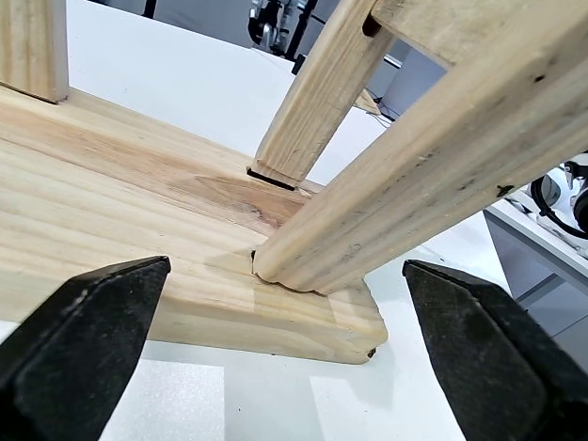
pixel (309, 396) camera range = 4.9 in
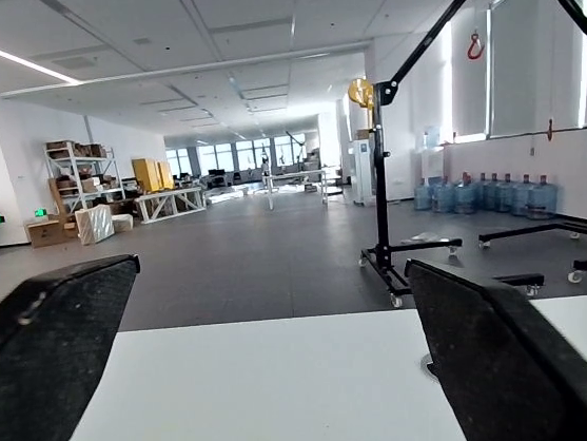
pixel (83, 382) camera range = 2.7 in
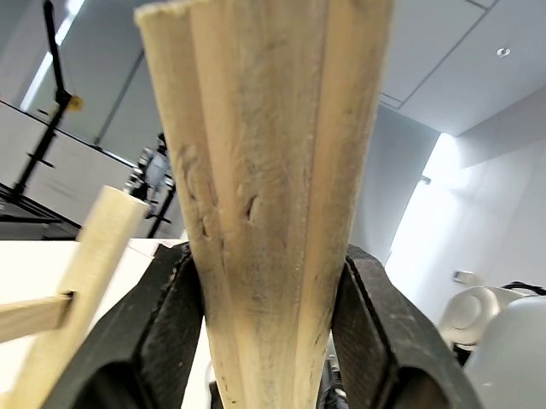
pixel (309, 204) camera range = 2.3 in
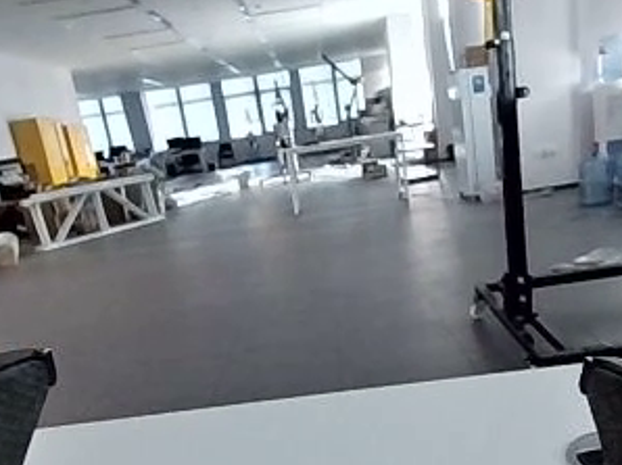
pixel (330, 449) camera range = 15.4 in
